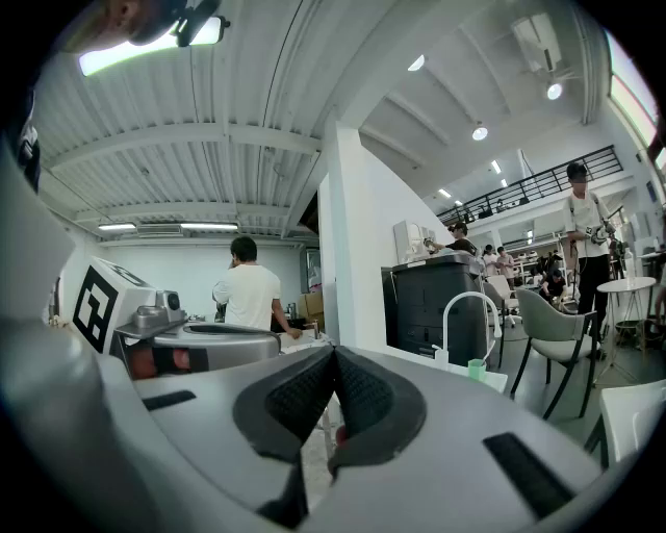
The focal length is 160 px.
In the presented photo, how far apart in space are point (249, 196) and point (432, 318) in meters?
3.112

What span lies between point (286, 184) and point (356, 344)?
2493 millimetres

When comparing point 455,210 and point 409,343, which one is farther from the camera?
point 455,210

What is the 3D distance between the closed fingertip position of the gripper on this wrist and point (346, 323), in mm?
907

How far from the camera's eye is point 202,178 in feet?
5.789

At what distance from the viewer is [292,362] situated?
78mm

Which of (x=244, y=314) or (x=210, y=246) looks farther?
(x=210, y=246)

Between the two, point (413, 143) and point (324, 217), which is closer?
point (324, 217)

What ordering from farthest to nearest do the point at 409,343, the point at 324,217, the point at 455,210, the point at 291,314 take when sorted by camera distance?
1. the point at 455,210
2. the point at 291,314
3. the point at 324,217
4. the point at 409,343

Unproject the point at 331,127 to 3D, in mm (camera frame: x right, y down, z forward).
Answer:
(-43, -1279, 1151)

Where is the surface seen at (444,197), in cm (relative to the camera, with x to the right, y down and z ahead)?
(424.1, -275.7, 512.3)

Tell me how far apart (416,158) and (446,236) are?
3368 mm

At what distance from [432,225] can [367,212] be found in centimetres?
286.0

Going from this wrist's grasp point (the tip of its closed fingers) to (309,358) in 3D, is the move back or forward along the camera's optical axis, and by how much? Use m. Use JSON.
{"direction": "back", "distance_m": 0.019}

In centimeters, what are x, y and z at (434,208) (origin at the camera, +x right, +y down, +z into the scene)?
(395.3, -238.1, 551.2)

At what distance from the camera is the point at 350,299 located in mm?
921

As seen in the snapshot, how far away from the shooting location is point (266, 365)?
0.230 feet

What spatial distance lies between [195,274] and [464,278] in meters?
4.858

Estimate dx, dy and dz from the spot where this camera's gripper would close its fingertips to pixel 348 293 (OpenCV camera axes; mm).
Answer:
(79, 101, 839)

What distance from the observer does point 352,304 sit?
0.903 meters

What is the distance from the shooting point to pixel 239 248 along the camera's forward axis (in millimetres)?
1134

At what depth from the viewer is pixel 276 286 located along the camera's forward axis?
1215mm

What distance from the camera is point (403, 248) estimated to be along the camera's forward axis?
91.97 inches

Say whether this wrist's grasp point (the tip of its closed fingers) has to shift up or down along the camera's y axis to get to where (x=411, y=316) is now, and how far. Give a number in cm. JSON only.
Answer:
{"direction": "down", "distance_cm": 28.0}

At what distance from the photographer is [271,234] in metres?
3.832

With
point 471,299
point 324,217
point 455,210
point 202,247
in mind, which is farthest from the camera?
point 455,210

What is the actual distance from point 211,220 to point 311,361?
4064mm
